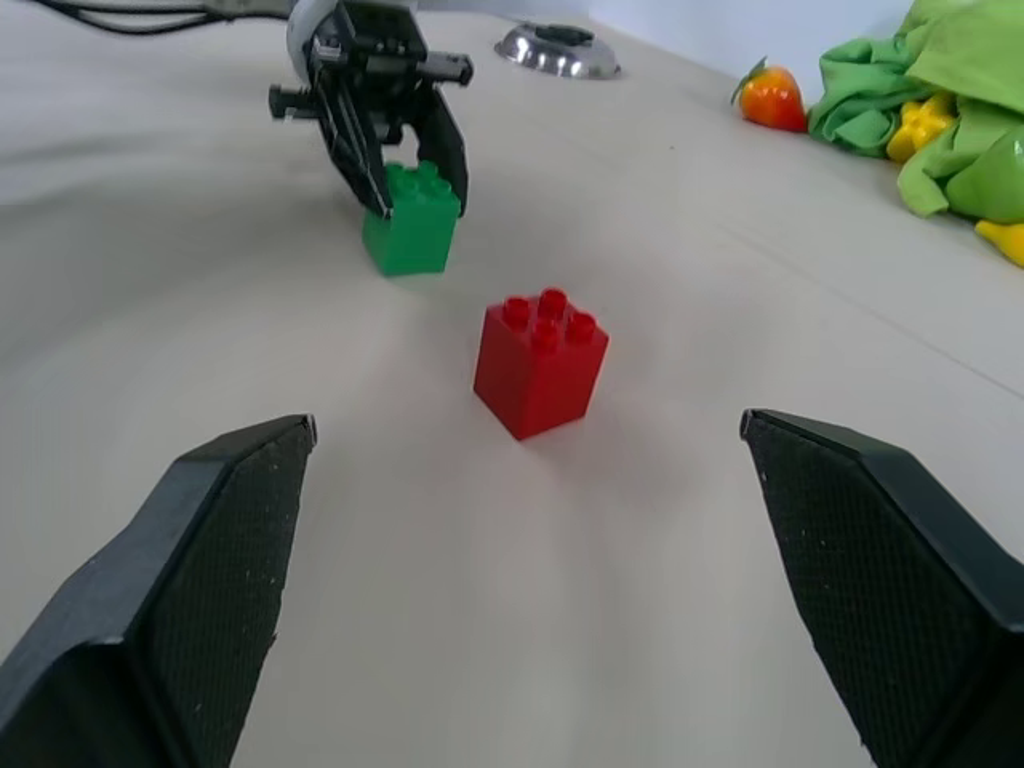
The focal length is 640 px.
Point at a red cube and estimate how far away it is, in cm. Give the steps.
Location: (541, 348)
Edges: (529, 436), (553, 289)
Size in pixels = √((553 − 529)² + (436 − 289)²) = 149 px
Actual size ≈ 5.5 cm
Distance = focal length × actual size ÷ size in pixels = 640 × 5.5 ÷ 149 = 23.6 cm
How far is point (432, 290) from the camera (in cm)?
30.9
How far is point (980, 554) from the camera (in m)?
0.061
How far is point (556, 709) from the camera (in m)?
0.158
